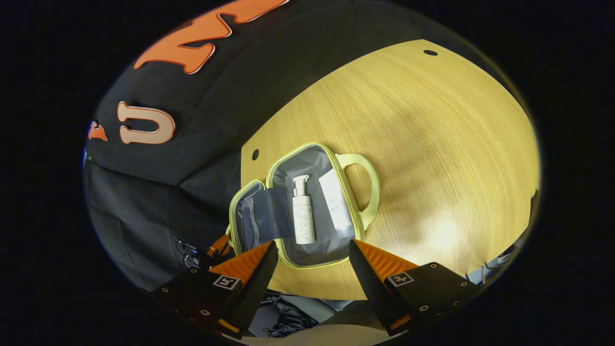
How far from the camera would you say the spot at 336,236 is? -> 34.0 cm
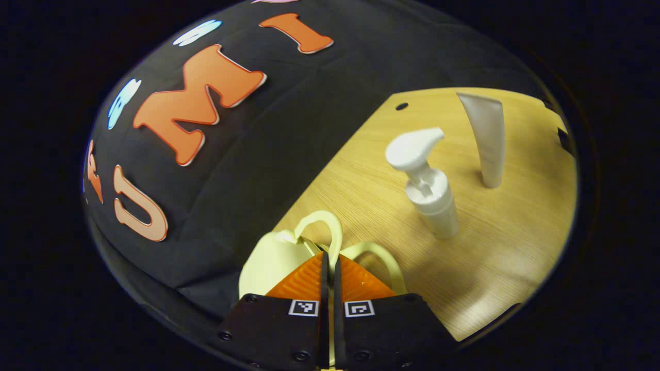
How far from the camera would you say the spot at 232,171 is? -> 47.7 cm
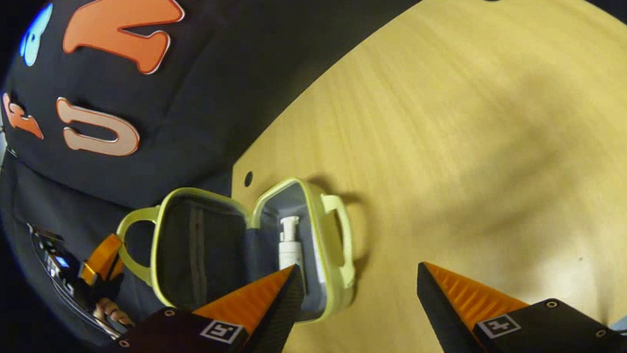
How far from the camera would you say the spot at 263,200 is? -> 55.2 cm
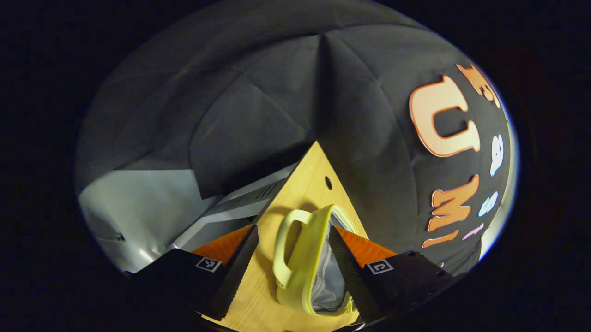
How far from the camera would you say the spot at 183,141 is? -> 53.3 cm
